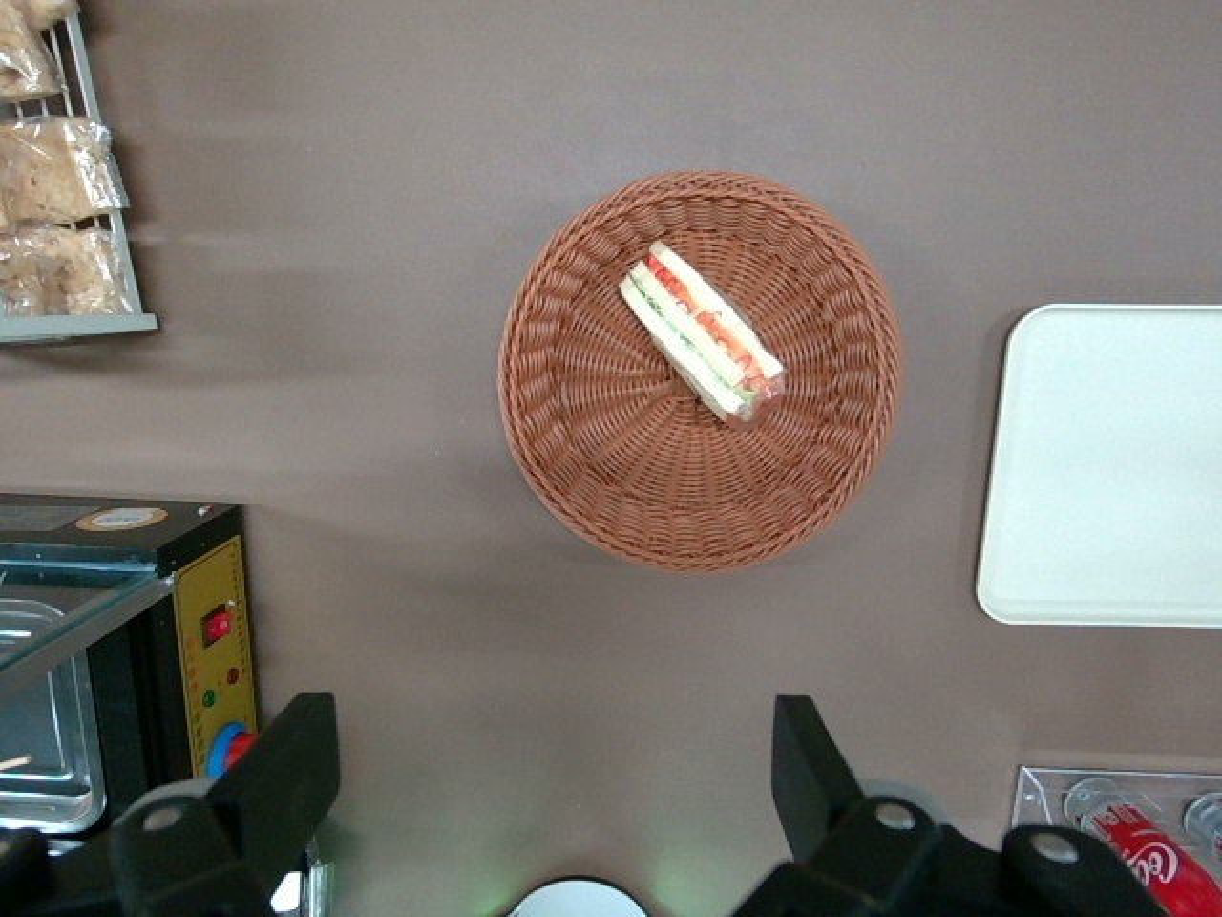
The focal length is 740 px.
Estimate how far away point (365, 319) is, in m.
0.594
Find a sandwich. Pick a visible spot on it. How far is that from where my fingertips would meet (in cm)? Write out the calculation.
Where the fingertips would meet: at (561, 706), depth ≈ 16.3 cm
Sandwich: at (701, 331), depth ≈ 49.1 cm
Forward = object depth - fingertip depth = 49.1 - 16.3 = 32.8 cm
Right of the fingertips ≈ 6.9 cm
Down from the fingertips ≈ -14.3 cm
Straight-line distance = √(forward² + right² + down²) = √(32.8² + 6.9² + (-14.3)²) = 36.4 cm
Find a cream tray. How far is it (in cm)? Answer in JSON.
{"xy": [1119, 470], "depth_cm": 59.9}
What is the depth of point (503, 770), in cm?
68.5
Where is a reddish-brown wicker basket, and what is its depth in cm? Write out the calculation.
Location: (573, 419)
Opposite edges: (499, 371), (900, 371)
Size in pixels = 900 - 499 = 401 px
True size ≈ 29.2 cm
Distance from the camera = focal length × true size / size in pixels = 740 × 29.2 / 401 = 53.9 cm
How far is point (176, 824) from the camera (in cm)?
10.2
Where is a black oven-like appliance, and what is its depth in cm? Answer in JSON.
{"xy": [113, 671], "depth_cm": 52.4}
